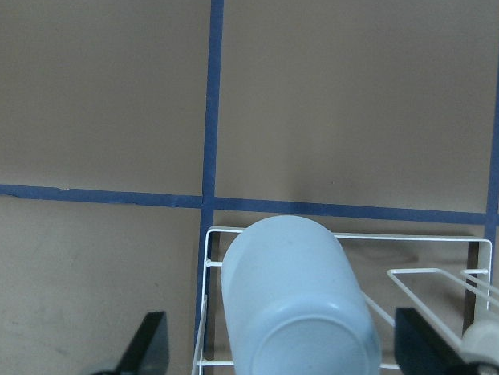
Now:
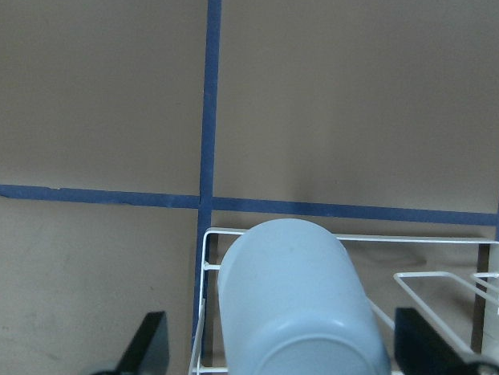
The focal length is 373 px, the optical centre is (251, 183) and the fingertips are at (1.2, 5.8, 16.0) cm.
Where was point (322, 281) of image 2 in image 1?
[318, 269]
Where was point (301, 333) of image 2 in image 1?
[299, 314]
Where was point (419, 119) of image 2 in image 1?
[412, 123]
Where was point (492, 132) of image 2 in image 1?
[480, 135]
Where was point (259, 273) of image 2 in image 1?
[260, 263]
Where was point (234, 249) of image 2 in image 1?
[235, 244]
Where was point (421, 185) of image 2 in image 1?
[414, 186]
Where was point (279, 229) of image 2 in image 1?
[278, 224]
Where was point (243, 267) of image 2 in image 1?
[245, 259]
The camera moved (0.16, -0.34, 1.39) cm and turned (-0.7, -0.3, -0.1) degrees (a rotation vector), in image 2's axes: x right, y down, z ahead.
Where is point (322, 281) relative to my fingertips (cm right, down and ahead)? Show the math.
Match in image 1: (318, 269)
Lens distortion: small
Corrected for the turn = (318, 269) rotated by (0.7, 0.3, 0.1) degrees = (320, 264)
Disparity in y = 264 - 281 = -17 px
Pixels from centre = 264 - 183 = 81 px
Depth = (focal length · move down - pixels from centre · move ahead) / disparity = (373 · (-0.34) - 81 · 1.39) / (-17) = (-126.82 - 112.59) / (-17) = -239.41 / (-17) = 14.1 cm
Right of the camera = (x - centre x) · depth / focal length = (322 - 251) · 14.1 / 373 = 2.7 cm
Down from the camera = (y - centre y) · depth / focal length = (281 - 183) · 14.1 / 373 = 3.7 cm
Offset = (right, down, depth) - fingertips = (2.7, 3.7, 14.1) - (1.2, 5.8, 16.0) = (1.5, -2.1, -1.9) cm
Between the fingers? no
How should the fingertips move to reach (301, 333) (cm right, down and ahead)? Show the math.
Match in image 1: (299, 314)
Lens distortion: small
Corrected for the turn = (299, 314) rotated by (0.7, 0.3, 0.1) degrees = (301, 309)
Disparity in y = 309 - 333 = -24 px
Pixels from centre = 309 - 183 = 126 px
Depth = (focal length · move down - pixels from centre · move ahead) / disparity = (373 · (-0.34) - 126 · 1.39) / (-24) = (-126.82 - 175.14) / (-24) = -301.96 / (-24) = 12.6 cm
Right of the camera = (x - centre x) · depth / focal length = (301 - 251) · 12.6 / 373 = 1.7 cm
Down from the camera = (y - centre y) · depth / focal length = (333 - 183) · 12.6 / 373 = 5.1 cm
Offset = (right, down, depth) - fingertips = (1.7, 5.1, 12.6) - (1.2, 5.8, 16.0) = (0.5, -0.7, -3.4) cm
Between the fingers? maybe
